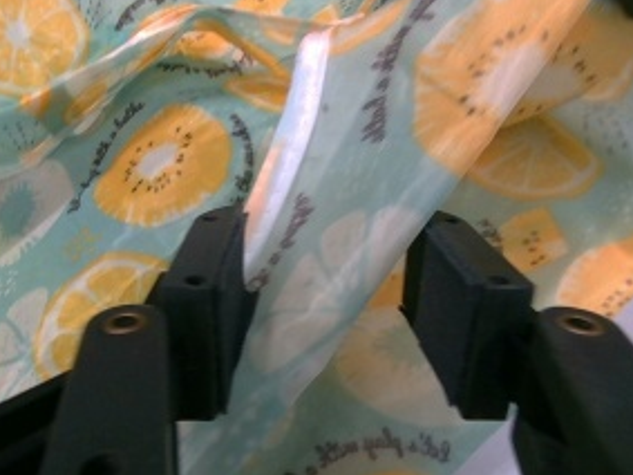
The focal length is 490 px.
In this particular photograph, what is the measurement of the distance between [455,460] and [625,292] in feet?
0.214

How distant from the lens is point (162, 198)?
0.511 ft

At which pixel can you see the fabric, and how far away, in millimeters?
[157, 169], 160 millimeters

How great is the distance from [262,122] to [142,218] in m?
0.053

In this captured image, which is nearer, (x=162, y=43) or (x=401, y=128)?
(x=401, y=128)

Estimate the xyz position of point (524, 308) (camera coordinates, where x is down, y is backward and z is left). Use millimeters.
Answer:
(11, -78, -33)

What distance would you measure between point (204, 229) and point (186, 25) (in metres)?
0.100

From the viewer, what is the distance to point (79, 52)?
20.7 cm

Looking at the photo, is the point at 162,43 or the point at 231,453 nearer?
the point at 231,453

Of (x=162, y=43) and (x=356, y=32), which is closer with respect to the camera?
(x=356, y=32)

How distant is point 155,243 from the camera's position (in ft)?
0.491

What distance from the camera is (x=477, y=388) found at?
0.271 ft

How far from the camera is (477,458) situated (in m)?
0.144

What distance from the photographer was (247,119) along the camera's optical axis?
16.9 cm

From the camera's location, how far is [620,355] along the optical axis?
67 millimetres

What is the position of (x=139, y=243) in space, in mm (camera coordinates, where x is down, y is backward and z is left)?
(2, -151, 56)

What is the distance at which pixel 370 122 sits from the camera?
3.71 inches
